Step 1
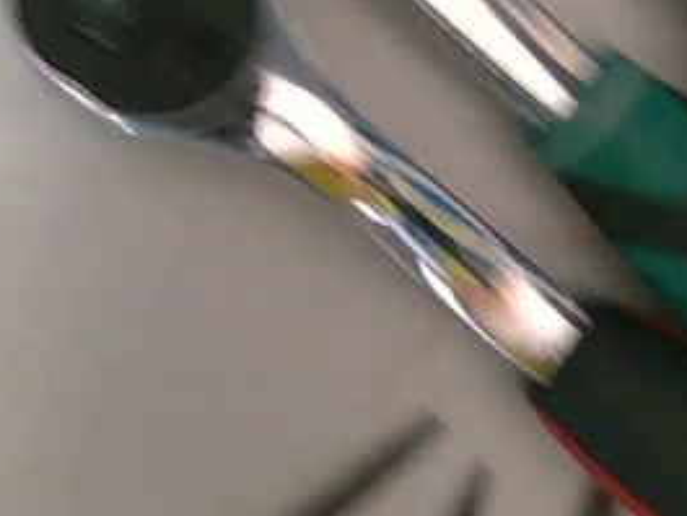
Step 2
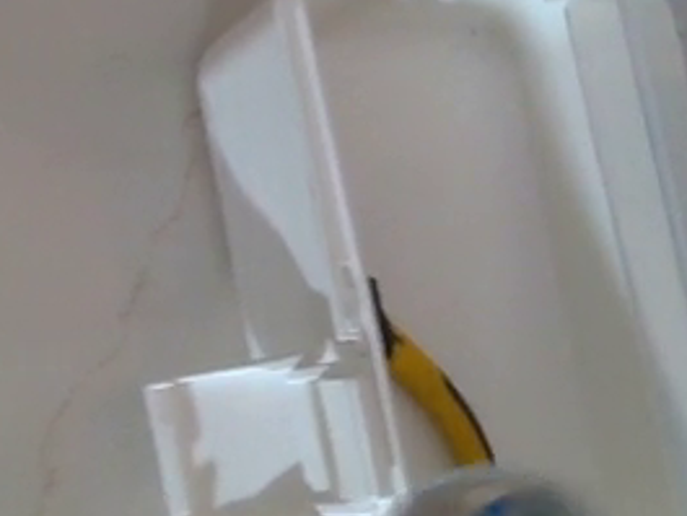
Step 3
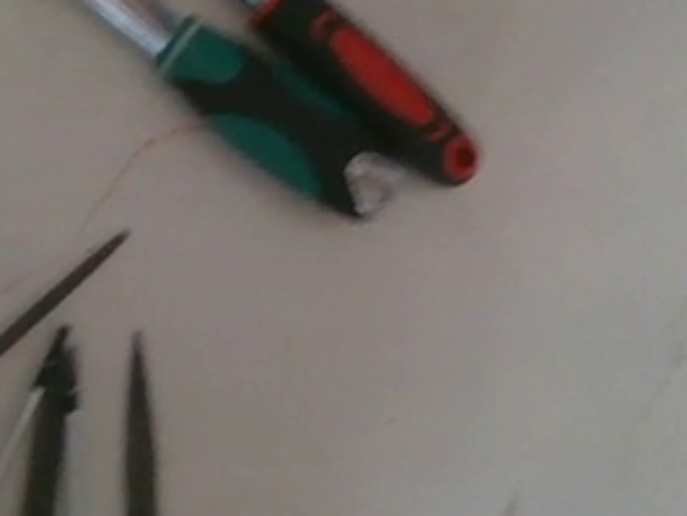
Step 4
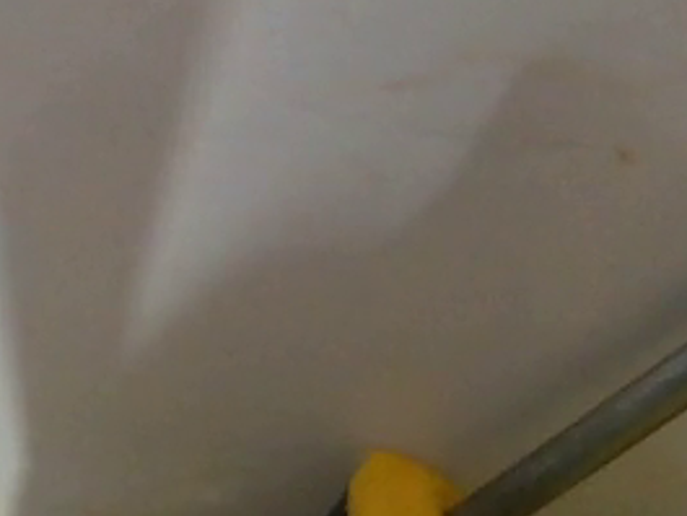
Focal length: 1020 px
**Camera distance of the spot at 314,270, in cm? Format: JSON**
{"estimate_cm": 8.0}

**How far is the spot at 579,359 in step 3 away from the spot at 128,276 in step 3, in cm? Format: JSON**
{"estimate_cm": 12.3}

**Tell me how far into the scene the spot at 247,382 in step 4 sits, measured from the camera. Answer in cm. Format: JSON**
{"estimate_cm": 8.4}

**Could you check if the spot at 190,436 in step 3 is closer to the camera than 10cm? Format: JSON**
{"estimate": false}

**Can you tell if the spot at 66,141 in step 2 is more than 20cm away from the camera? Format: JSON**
{"estimate": true}

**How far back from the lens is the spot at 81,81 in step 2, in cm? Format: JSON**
{"estimate_cm": 30.3}

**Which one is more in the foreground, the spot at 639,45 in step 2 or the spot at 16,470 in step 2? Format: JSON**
{"estimate": "spot at 16,470 in step 2"}

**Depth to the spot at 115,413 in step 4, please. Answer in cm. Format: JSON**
{"estimate_cm": 8.6}

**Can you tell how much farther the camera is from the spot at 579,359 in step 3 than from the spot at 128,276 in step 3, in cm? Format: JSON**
{"estimate_cm": 4.1}

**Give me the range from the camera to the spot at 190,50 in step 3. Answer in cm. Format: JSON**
{"estimate_cm": 23.1}

